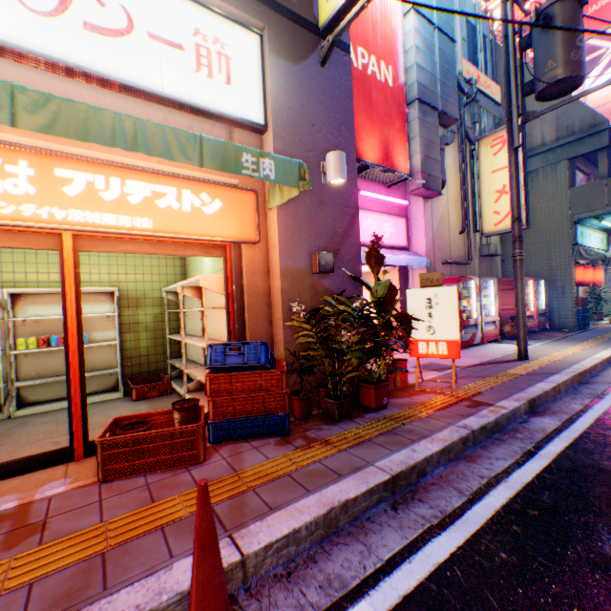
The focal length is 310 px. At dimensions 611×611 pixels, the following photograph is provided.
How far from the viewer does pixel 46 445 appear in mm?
3639

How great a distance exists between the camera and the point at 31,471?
303 cm

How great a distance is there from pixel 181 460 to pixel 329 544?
1600mm

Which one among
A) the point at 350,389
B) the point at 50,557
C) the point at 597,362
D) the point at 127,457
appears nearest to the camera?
the point at 50,557

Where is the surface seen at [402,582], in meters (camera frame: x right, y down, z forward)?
(0.59, 1.69, 1.86)

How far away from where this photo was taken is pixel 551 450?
3326mm

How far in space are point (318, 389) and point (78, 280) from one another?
10.4 ft

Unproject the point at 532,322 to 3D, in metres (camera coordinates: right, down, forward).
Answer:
(8.51, 0.63, 11.46)

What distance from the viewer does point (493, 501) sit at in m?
2.55

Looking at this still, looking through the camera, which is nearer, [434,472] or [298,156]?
[434,472]

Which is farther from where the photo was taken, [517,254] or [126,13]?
[517,254]

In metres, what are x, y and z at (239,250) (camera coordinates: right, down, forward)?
(-0.93, -0.77, 4.30)

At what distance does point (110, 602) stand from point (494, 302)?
1090 centimetres

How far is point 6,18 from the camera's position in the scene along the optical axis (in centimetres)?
280

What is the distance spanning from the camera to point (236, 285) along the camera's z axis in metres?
4.26

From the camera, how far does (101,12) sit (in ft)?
10.6

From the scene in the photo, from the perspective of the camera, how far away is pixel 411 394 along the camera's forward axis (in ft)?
15.8

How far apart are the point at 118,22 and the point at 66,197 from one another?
6.64ft

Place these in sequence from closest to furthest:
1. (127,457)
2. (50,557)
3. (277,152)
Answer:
(50,557), (127,457), (277,152)

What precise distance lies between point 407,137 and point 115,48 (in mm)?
7484

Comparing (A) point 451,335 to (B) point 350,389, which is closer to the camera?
(B) point 350,389

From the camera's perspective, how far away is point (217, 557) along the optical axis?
1518mm

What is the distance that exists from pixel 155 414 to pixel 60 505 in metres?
1.09
